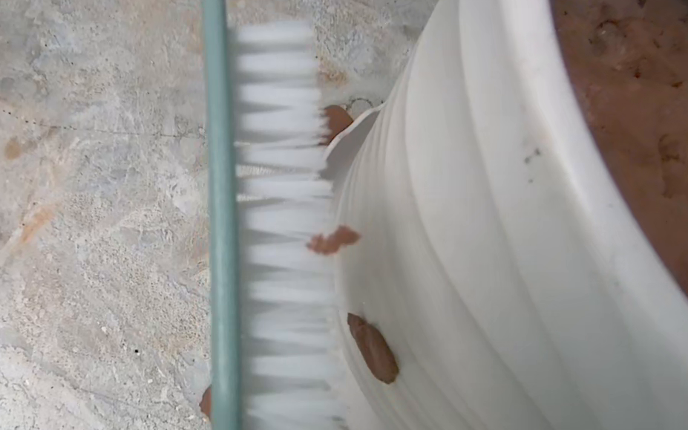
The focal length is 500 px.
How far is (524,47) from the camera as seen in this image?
3.56 inches

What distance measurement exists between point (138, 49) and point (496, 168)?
0.226 metres

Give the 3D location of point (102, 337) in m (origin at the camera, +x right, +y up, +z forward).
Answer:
(-0.110, -0.052, 0.208)

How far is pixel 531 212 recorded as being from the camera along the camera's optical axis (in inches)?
3.54

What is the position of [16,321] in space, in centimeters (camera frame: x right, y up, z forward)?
(-14.8, -4.5, 19.7)

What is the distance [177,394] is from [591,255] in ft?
0.612

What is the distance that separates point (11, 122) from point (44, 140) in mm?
20

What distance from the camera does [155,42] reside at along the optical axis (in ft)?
0.867

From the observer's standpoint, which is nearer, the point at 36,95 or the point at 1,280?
the point at 1,280

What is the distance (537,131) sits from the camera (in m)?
0.087

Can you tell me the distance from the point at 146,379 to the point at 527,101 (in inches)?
7.40

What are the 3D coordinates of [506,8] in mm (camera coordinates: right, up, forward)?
(25, 31, 94)

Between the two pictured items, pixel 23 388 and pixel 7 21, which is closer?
pixel 23 388

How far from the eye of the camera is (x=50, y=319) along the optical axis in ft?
0.662

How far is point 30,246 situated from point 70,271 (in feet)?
0.074

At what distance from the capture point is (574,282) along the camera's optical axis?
8.6 centimetres

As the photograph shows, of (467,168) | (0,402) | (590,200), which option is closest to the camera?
(590,200)

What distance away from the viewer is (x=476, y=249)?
0.106 meters

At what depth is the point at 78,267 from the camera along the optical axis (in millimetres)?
212

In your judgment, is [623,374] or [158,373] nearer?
[623,374]

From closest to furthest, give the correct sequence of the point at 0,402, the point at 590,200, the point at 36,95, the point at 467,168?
1. the point at 590,200
2. the point at 467,168
3. the point at 0,402
4. the point at 36,95

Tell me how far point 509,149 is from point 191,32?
229 millimetres

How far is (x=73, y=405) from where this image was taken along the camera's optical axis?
7.71 inches
